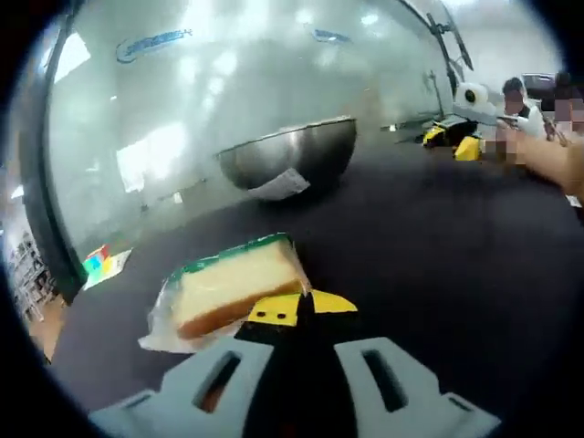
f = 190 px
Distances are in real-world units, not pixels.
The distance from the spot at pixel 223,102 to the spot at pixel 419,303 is 54.2 centimeters.
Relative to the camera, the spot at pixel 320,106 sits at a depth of 57.5 centimeters.
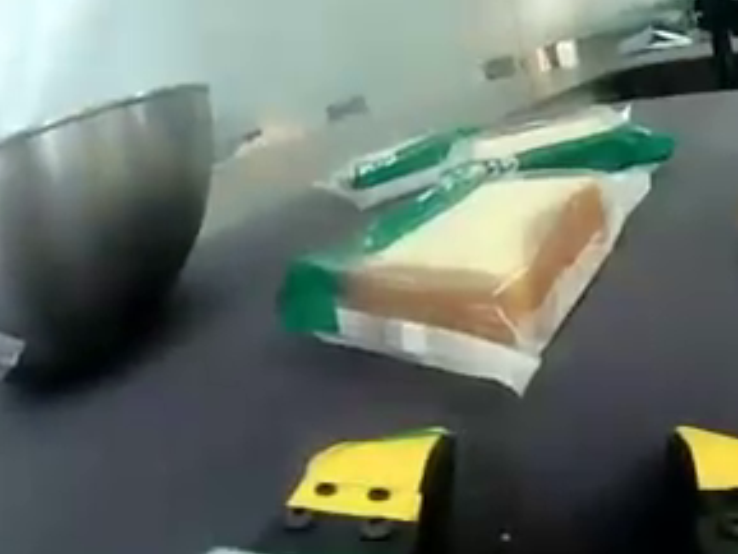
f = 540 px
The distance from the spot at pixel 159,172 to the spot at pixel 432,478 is 22.7 centimeters.
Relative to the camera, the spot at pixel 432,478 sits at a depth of 10.0 centimeters.
